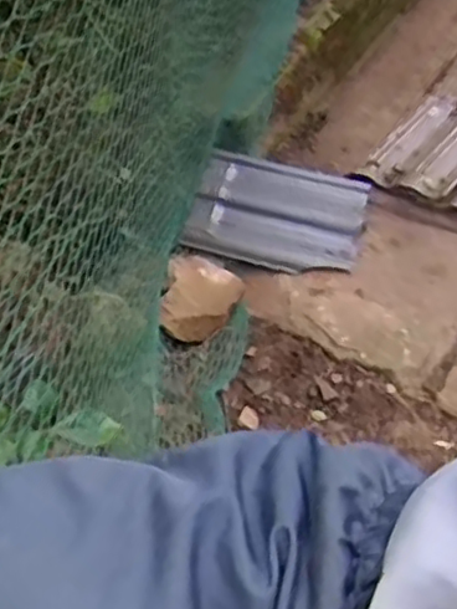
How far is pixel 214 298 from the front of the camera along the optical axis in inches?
67.18

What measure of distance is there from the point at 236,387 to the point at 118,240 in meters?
0.428

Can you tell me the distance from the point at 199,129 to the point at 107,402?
73.3cm

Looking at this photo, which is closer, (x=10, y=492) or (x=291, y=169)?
(x=10, y=492)

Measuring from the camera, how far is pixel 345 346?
5.530 feet

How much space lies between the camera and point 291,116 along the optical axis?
215.5cm

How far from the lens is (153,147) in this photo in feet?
5.612

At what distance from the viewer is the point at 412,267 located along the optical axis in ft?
6.035

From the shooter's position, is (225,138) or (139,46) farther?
(225,138)

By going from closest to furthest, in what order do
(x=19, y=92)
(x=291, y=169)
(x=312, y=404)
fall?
(x=19, y=92)
(x=312, y=404)
(x=291, y=169)

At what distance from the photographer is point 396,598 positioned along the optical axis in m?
0.276

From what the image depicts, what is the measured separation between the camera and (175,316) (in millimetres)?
1661

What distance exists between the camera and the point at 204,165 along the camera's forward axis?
1.913 meters

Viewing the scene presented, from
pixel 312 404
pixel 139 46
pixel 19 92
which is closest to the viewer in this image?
pixel 19 92

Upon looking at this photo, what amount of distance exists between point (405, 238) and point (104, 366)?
0.777 metres

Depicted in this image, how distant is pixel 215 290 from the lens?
1.714m

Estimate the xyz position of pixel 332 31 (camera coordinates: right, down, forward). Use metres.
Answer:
(0.303, -0.800, 2.290)

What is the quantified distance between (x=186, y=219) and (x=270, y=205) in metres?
0.239

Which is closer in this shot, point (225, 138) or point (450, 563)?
point (450, 563)

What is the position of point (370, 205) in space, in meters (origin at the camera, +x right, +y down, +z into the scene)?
(0.348, -0.245, 1.961)

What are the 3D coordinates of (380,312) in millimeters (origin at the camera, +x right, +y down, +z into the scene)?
(333, 16, 1777)

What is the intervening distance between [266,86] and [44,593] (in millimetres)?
1873

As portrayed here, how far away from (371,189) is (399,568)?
177.7cm
